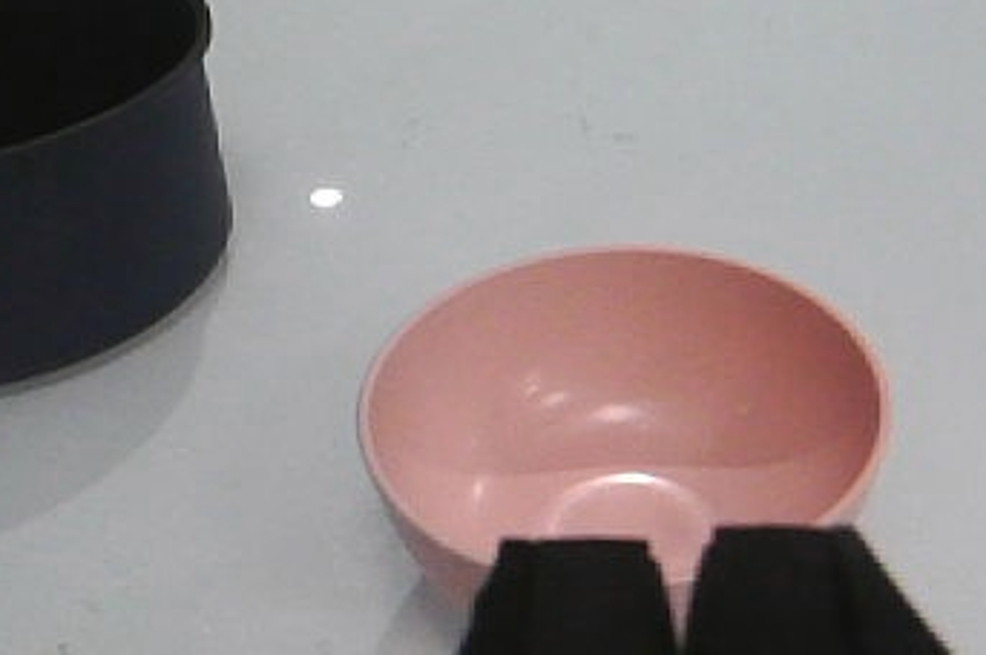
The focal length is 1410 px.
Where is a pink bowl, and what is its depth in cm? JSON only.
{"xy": [659, 395], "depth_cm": 42.2}
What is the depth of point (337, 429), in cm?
43.8
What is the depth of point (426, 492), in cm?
37.7
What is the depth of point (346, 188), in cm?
56.0
